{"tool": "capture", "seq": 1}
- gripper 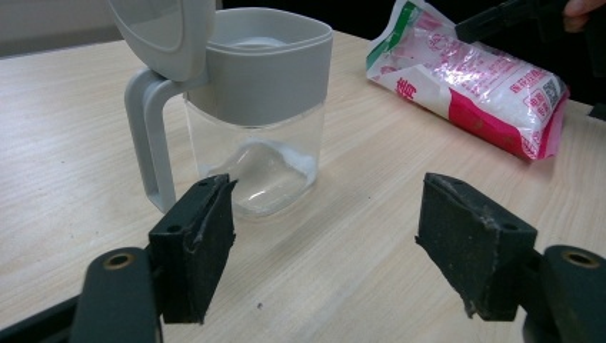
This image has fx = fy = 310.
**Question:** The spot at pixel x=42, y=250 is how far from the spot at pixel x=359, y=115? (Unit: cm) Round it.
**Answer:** Approximately 27 cm.

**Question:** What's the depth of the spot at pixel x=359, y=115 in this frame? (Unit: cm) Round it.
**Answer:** It's 31 cm away.

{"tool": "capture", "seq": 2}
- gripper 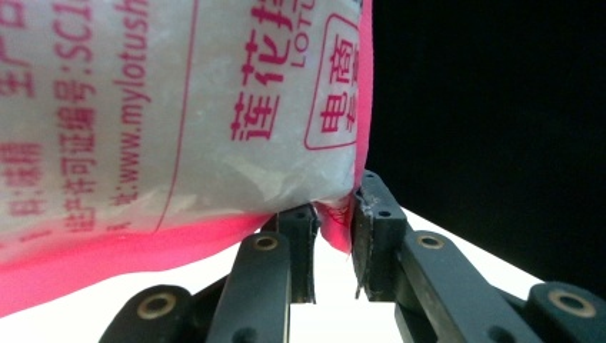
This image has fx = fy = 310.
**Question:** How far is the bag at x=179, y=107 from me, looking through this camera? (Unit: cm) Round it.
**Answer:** Depth: 6 cm.

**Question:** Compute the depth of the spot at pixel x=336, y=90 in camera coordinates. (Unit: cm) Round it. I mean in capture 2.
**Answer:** 7 cm, roughly.

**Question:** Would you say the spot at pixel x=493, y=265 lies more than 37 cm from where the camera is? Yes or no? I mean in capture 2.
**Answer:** no

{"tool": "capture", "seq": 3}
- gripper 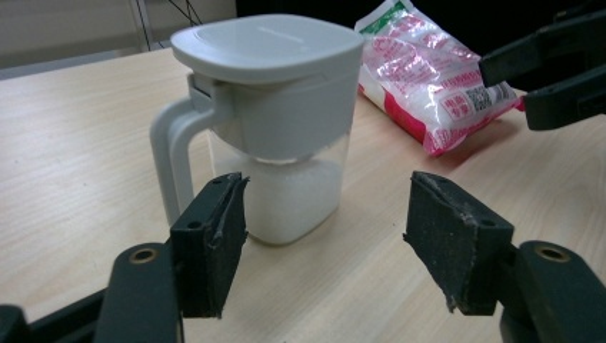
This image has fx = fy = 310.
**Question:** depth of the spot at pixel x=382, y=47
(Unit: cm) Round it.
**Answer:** The depth is 32 cm.

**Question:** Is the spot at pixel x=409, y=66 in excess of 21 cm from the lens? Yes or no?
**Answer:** yes

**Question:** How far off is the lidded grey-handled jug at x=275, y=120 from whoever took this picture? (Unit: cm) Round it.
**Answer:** Depth: 14 cm.

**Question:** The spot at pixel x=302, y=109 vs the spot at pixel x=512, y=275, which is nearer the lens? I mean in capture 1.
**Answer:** The spot at pixel x=512, y=275 is closer to the camera.

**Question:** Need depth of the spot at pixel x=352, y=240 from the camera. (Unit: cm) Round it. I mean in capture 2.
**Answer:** 9 cm.

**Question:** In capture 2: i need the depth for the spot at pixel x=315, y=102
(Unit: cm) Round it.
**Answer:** It's roughly 7 cm from the lens.

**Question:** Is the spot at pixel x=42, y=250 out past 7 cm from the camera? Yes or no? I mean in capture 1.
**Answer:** yes

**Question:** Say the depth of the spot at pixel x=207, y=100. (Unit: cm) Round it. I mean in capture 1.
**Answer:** Roughly 15 cm from the viewpoint.

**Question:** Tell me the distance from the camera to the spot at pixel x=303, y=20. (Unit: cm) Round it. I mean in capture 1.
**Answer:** Roughly 18 cm.

